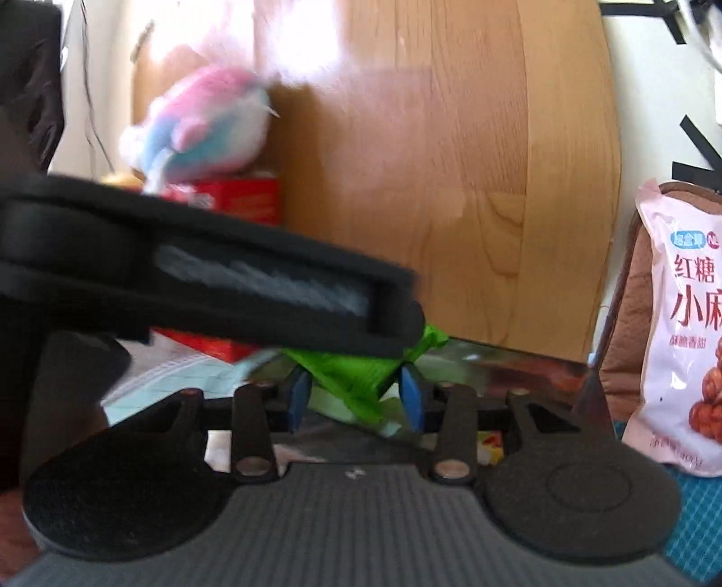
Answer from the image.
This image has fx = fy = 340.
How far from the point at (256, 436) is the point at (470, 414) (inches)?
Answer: 2.0 inches
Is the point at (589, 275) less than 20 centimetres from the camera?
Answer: no
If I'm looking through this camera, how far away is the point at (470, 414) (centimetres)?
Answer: 7.7 centimetres
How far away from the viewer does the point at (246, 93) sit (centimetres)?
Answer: 28.4 centimetres
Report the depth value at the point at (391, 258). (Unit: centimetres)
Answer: 34.7 centimetres
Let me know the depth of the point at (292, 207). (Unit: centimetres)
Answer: 37.9 centimetres
